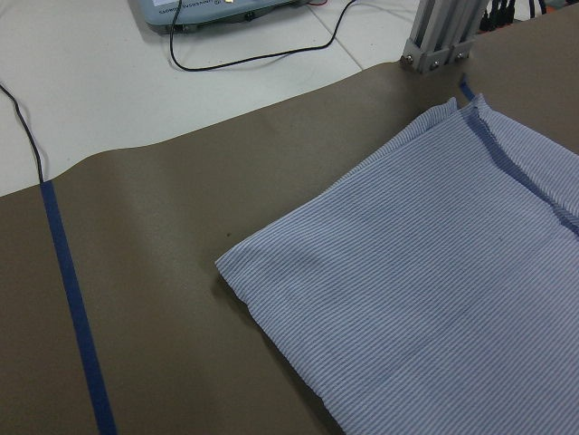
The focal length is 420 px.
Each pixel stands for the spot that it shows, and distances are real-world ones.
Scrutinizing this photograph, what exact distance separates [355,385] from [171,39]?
21.40 inches

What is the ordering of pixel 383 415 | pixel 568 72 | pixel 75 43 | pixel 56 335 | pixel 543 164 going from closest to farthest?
1. pixel 383 415
2. pixel 56 335
3. pixel 543 164
4. pixel 568 72
5. pixel 75 43

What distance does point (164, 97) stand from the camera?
56.0 cm

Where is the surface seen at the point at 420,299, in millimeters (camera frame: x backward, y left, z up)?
(-308, -95, -58)

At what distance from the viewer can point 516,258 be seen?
1.072ft

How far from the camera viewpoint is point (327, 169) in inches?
14.59

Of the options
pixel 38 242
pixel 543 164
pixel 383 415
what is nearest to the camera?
pixel 383 415

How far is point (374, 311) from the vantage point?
303 mm

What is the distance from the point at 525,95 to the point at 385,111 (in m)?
0.15

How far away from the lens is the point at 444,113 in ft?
1.31

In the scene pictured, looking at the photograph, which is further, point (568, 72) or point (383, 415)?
point (568, 72)

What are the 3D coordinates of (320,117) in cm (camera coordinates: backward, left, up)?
(-40.2, -2.9, 9.8)

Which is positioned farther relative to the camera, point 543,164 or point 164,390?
point 543,164

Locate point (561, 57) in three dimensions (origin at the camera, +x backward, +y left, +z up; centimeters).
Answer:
(-45.9, -29.8, 17.8)

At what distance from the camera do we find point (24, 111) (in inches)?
21.33

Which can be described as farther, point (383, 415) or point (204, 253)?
point (204, 253)

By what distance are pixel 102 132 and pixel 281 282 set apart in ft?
1.14

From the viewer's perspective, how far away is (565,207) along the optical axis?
1.156 feet

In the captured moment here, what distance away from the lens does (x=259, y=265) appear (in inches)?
12.51

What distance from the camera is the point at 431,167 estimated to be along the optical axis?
369mm

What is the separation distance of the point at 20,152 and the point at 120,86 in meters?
0.15

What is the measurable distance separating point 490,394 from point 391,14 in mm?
591

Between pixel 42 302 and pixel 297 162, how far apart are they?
226 millimetres
